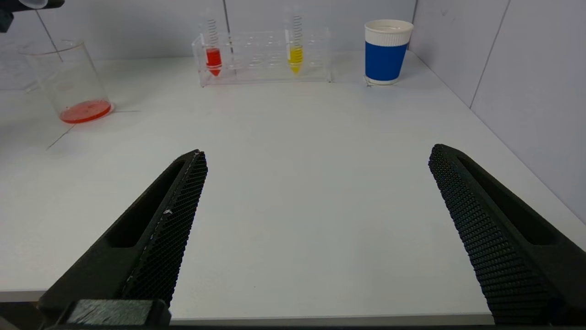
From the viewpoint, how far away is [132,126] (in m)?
0.433

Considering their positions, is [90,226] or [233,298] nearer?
[233,298]

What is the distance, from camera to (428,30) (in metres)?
0.571

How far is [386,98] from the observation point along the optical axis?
0.478 metres

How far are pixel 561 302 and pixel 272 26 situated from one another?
0.678 meters

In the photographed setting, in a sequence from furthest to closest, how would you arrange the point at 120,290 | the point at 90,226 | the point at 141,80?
the point at 141,80, the point at 90,226, the point at 120,290

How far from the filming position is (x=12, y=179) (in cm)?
34.6

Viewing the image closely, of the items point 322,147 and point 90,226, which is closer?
point 90,226

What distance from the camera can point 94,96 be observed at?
0.448 metres

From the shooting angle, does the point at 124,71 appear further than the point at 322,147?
Yes

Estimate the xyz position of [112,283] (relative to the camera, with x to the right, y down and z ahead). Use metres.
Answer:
(-0.041, 0.026, 0.066)

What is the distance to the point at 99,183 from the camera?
33.5 cm

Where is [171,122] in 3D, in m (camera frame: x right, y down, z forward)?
(-0.183, -0.069, 0.441)

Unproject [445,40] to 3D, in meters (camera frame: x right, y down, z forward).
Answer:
(0.258, -0.220, 0.507)

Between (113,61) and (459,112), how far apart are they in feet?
2.354

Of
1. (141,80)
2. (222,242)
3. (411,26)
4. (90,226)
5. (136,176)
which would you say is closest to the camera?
(222,242)

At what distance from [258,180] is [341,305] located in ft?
0.528

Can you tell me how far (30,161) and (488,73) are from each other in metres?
0.604

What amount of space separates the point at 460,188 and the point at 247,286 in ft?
0.589

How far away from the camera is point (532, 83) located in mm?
321

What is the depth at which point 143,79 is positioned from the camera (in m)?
0.582

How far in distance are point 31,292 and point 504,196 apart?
1.044ft

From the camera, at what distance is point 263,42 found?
2.174 ft
